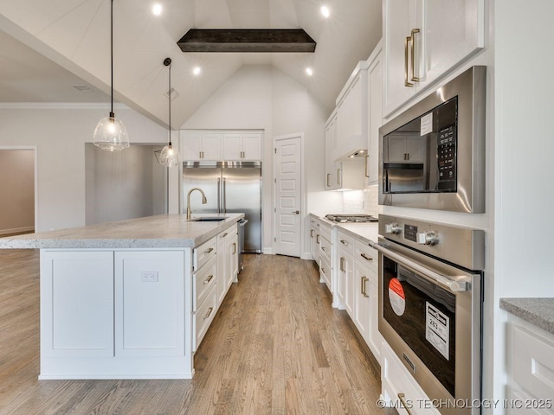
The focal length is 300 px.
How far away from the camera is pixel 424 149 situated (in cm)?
108

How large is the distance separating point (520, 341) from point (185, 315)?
1.64 meters

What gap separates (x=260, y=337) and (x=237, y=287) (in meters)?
1.40

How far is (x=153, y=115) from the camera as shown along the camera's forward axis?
15.9ft

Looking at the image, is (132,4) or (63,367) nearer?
(63,367)

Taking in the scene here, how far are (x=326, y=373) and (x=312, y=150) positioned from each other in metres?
4.19

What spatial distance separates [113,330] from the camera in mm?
1835

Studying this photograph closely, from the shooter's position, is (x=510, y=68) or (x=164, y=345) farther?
(x=164, y=345)

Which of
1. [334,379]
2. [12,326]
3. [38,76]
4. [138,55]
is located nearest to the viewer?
[334,379]

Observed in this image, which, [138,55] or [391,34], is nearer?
[391,34]

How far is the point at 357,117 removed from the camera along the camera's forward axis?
2895 mm

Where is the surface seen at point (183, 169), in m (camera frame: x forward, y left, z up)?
(6.01, 1.89, 0.76)

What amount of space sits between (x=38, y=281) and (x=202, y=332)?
10.6ft

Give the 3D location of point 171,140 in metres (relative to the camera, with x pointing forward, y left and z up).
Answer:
(5.98, 2.12, 1.35)

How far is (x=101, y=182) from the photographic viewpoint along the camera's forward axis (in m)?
6.86

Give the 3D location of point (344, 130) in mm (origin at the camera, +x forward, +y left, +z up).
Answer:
(3457, -793, 894)

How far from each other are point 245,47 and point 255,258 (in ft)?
11.7

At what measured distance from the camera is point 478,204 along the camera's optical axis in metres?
0.81

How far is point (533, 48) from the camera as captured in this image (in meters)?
0.77

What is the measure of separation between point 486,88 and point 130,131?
259 inches

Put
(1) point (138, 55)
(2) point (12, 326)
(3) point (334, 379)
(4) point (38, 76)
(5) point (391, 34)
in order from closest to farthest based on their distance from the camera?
(5) point (391, 34)
(3) point (334, 379)
(2) point (12, 326)
(1) point (138, 55)
(4) point (38, 76)

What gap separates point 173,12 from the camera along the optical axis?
3621 mm

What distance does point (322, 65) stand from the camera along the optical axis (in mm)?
4457
